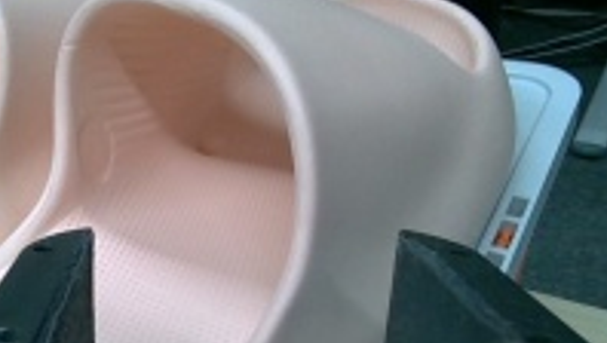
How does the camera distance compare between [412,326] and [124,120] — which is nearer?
[412,326]

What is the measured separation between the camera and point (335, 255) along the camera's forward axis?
138mm

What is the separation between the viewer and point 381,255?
6.03 inches

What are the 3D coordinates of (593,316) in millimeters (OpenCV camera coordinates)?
(167, 87, 422)

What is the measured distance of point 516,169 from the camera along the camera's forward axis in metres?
0.22

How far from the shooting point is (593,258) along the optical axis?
4.539 feet

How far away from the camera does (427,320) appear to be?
0.09 metres

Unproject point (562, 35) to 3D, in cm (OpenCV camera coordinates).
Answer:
(71.3, -37.8, 208.9)

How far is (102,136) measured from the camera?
0.18 meters

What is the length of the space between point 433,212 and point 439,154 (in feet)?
0.05

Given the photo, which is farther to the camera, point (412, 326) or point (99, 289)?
point (99, 289)

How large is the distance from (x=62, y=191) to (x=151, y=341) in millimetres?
55

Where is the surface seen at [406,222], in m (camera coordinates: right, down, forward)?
(0.023, 0.012, 0.160)

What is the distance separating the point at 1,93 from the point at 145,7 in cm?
5.1

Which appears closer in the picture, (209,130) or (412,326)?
(412,326)

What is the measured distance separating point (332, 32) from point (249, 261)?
2.26 inches

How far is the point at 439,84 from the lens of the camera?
18.1cm

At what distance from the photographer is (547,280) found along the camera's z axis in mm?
1346

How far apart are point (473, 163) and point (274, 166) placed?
57 millimetres

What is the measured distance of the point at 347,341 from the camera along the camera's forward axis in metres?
0.14

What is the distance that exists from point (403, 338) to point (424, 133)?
0.08m

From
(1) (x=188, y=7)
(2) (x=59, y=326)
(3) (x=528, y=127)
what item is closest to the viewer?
(2) (x=59, y=326)

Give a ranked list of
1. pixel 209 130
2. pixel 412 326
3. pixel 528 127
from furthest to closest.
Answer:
pixel 528 127 → pixel 209 130 → pixel 412 326
